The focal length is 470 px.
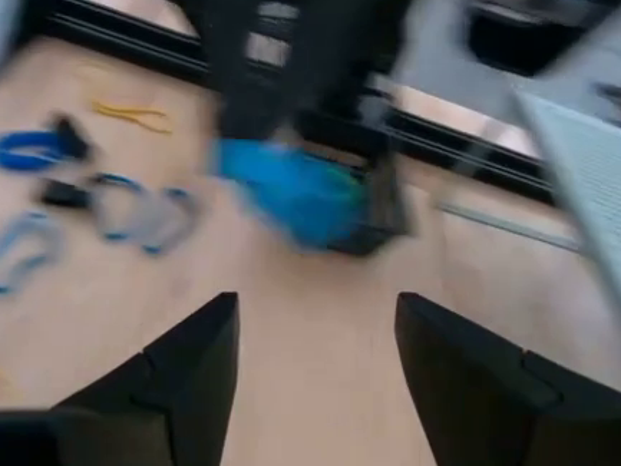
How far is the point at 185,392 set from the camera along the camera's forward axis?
62 mm

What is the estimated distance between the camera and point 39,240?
0.338m

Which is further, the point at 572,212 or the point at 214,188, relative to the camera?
the point at 214,188

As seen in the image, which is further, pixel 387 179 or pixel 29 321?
pixel 387 179

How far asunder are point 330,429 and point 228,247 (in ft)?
0.552

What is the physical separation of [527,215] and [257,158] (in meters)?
0.583

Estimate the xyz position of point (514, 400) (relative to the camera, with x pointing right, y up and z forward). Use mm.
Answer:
(27, -23, 65)

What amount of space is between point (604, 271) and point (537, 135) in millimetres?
149

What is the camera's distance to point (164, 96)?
0.508 meters

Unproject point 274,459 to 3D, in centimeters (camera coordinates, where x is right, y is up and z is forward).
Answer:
(-2.3, -14.6, 29.8)

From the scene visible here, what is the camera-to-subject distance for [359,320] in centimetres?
40.1

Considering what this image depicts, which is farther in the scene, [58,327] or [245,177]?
[58,327]

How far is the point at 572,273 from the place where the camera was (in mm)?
561

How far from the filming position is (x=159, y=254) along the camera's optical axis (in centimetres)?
36.9

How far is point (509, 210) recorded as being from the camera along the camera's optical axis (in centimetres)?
60.5

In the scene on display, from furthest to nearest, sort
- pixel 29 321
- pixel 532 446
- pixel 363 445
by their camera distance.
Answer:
pixel 363 445 > pixel 29 321 > pixel 532 446

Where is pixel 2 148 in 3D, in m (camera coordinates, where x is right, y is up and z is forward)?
(-0.261, 0.072, 0.375)

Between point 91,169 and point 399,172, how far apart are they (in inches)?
11.57

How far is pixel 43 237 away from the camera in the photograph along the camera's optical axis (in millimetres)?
341

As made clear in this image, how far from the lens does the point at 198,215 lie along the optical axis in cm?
41.2

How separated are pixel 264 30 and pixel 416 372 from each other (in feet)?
0.269

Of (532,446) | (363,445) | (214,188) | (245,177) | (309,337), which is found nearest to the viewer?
(532,446)

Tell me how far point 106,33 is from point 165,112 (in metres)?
0.135
